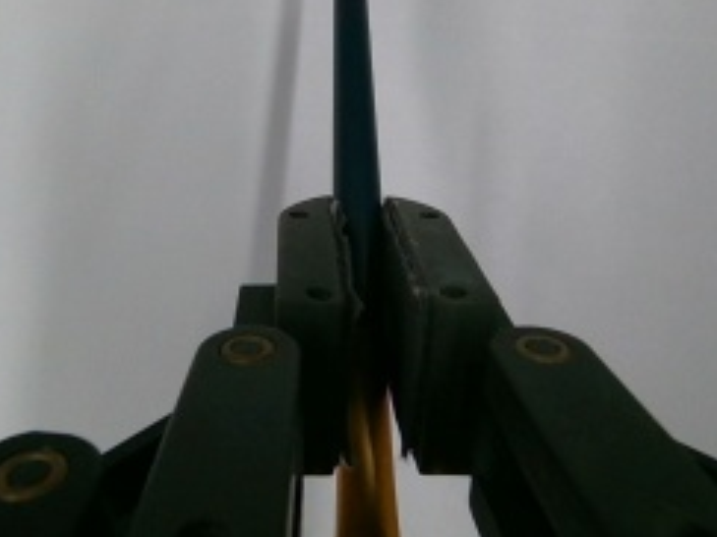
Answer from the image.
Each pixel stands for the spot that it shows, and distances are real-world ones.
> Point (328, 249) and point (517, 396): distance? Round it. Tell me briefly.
Looks like 4 cm.
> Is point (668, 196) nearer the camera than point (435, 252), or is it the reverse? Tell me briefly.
Point (435, 252) is closer.
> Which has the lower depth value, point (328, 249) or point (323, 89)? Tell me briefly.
Point (328, 249) is closer.
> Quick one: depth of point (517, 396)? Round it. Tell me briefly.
Roughly 7 cm from the viewpoint.
